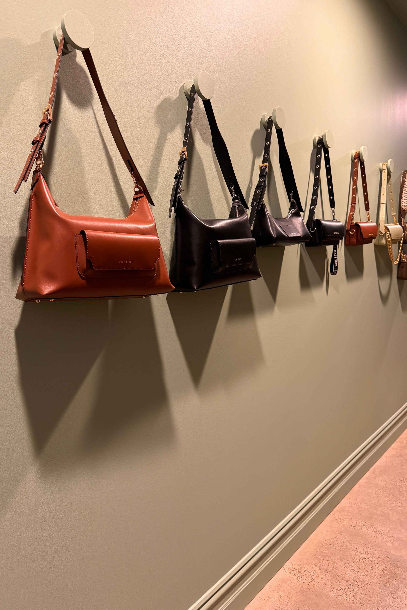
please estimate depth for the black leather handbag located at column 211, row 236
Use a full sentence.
Relative to the camera, the black leather handbag located at column 211, row 236 sits at a depth of 50.8 in.

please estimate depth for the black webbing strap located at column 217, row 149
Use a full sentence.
Relative to the camera, the black webbing strap located at column 217, row 149 sits at a depth of 55.5 in.

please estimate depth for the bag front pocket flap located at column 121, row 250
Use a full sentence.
Relative to the camera, the bag front pocket flap located at column 121, row 250 sits at a depth of 40.6 in.

